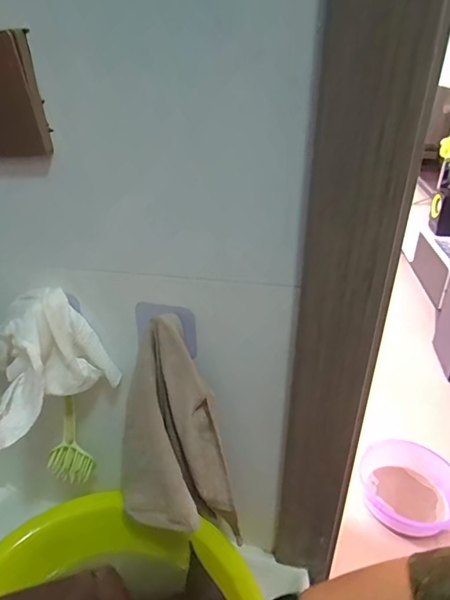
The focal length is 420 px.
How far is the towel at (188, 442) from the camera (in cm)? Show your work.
Opposite edges: (151, 319), (194, 530)
Real size ≈ 21.6 cm
Size in the image = √((194 − 151)² + (530 − 319)²) = 215 px
Depth = focal length × real size / size in the image = 420 × 21.6 / 215 = 42.2 cm
